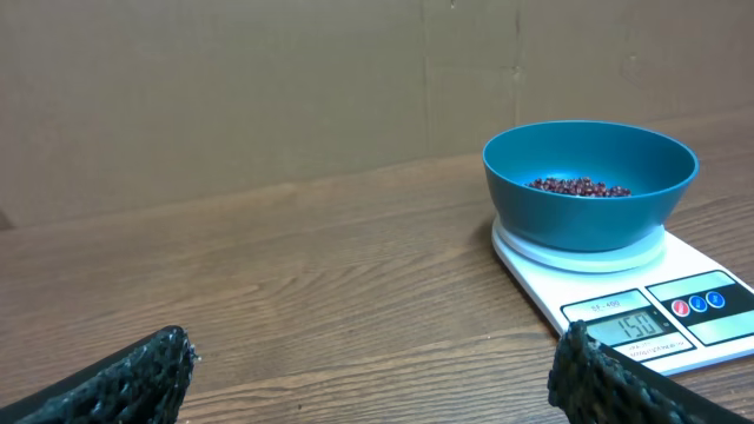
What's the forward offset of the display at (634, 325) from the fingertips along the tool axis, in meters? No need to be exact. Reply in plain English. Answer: The forward offset of the display at (634, 325) from the gripper's fingertips along the gripper's axis is 0.14 meters.
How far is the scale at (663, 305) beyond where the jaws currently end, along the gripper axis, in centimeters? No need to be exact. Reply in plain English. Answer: The approach-axis offset between the TCP and the scale at (663, 305) is 15 centimeters.
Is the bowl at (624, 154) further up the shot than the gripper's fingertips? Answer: Yes.
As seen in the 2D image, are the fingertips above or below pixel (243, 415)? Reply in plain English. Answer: The fingertips appear above pixel (243, 415) in the 2D image.
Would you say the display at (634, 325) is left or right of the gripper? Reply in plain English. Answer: To bring the tool in line with the display at (634, 325), nudge it right.
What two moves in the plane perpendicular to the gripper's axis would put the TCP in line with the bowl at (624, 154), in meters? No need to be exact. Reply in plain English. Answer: The in-plane displacement from the gripper axis to the bowl at (624, 154) amounts to 0.24 meters to the right and 0.04 meters down.
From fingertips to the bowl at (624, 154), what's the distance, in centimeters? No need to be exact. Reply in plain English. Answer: Straight-line range from the fingertips to the bowl at (624, 154): 38 centimeters.
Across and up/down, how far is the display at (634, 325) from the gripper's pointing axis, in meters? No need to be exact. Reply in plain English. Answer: The sideways and vertical offset from the gripper's axis to the display at (634, 325) is 0.18 meters to the right and 0.12 meters down.
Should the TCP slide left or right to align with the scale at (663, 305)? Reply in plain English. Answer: To reach the scale at (663, 305), the hand has to go right.
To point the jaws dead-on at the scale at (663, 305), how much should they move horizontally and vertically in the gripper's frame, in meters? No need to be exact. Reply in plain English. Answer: To center the scale at (663, 305) on the tool axis, the gripper moves 0.21 meters to the right and 0.11 meters down.
